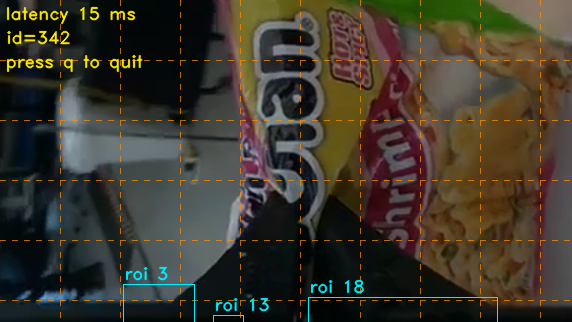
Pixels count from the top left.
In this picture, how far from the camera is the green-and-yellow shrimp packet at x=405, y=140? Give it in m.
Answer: 0.12 meters
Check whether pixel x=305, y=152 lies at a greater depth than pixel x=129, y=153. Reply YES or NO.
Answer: NO
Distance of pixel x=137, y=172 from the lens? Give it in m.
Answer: 3.35 meters
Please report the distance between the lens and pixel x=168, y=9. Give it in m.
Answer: 2.20 meters
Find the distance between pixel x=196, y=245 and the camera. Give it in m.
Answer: 2.56 meters
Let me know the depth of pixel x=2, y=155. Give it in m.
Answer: 3.33 meters
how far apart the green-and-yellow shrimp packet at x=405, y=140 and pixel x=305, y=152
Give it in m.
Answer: 0.04 meters
